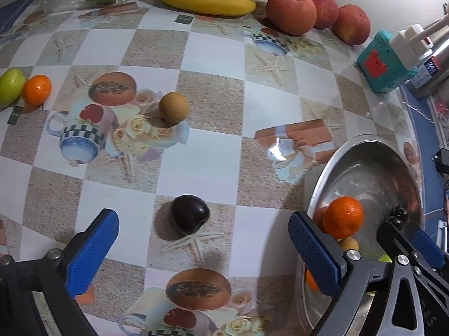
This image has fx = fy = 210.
Q: Is the dark cherry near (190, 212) too wide for the robot's fingers, which open to 0.06 m? Answer yes or no.
A: no
Q: So in this shot, is the orange near (344, 217) right or left of the dark cherry?
A: right
